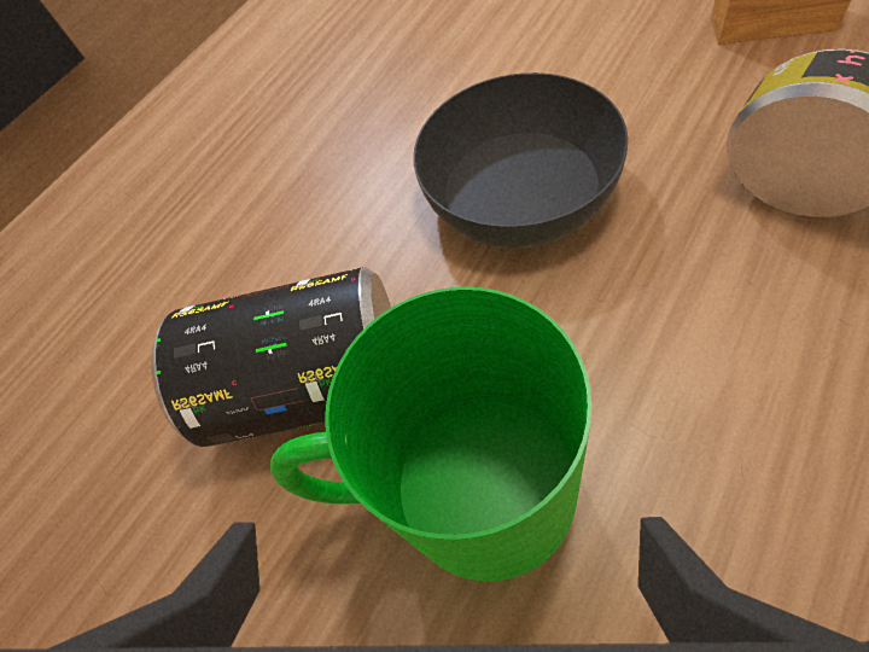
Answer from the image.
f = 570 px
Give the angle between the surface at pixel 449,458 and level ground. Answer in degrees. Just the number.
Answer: 0
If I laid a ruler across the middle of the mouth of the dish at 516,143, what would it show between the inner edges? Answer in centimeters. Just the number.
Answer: 12.5
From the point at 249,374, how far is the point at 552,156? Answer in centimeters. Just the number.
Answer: 24.5
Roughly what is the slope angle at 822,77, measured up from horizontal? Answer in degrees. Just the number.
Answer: 16
